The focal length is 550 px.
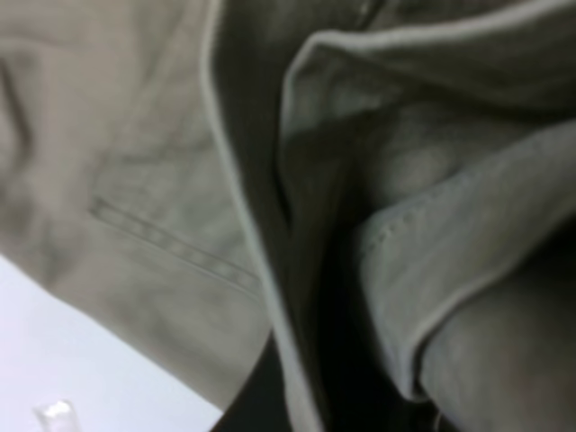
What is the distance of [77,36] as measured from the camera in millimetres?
183

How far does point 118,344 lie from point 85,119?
0.285ft

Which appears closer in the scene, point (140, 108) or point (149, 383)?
point (140, 108)

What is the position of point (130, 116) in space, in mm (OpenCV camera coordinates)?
(-53, -33, 184)

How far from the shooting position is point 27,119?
0.620 ft

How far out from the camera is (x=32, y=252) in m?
0.197

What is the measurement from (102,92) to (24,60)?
2.8cm

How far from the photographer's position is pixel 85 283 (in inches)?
7.85

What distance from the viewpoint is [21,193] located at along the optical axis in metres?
0.193

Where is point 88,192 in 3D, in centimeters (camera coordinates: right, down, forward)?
(-6.9, -0.8, 19.0)

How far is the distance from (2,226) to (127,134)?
0.056 m

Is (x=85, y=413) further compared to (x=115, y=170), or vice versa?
(x=85, y=413)

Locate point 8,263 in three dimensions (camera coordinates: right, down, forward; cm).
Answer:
(-10.6, 1.8, 20.8)

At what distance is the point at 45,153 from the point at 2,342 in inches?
3.15

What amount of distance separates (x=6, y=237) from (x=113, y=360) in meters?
0.061

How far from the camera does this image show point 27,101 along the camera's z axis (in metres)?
0.188

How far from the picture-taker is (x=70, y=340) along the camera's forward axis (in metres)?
0.214

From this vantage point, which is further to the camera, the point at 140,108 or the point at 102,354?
the point at 102,354

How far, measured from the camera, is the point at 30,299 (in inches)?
8.31

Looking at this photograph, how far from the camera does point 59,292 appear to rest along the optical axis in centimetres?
20.0
